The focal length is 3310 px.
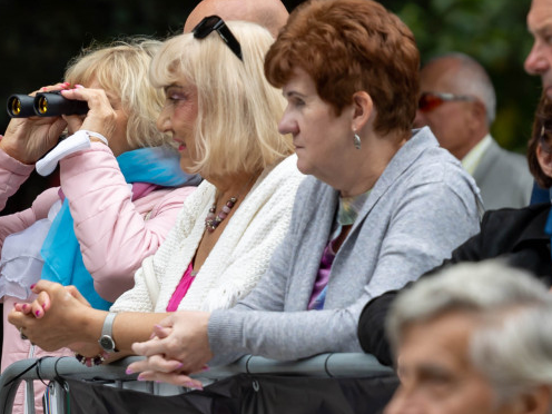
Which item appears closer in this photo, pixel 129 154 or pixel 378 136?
pixel 378 136

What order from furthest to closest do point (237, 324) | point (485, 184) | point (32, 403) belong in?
point (485, 184)
point (32, 403)
point (237, 324)

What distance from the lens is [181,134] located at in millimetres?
8796

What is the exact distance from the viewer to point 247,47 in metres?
8.96

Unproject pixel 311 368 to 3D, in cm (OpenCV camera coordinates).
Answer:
(8, 37, 750)

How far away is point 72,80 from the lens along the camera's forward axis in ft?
32.6

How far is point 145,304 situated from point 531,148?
1467 mm

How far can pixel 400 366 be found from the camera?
5891 millimetres

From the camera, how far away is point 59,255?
9.43 meters

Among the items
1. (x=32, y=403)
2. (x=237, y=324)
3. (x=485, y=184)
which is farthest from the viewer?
(x=485, y=184)

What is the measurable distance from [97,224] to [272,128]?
1.84 feet

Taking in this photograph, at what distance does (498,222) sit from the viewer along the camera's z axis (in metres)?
7.31

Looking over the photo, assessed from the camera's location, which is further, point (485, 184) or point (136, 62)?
point (485, 184)

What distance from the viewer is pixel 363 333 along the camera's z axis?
7149 mm

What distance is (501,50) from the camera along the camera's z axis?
28002mm

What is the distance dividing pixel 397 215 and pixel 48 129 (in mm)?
2414

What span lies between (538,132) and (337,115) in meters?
0.54

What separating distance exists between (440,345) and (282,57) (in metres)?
3.50

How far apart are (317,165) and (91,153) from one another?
50.3 inches

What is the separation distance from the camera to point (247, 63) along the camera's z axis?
8922 millimetres

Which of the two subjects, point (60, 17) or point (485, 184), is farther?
point (60, 17)

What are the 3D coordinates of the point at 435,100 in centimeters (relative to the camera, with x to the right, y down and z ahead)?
(76, -51, 1581)

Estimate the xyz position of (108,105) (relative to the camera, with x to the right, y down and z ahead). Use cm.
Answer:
(-48, -29, 956)
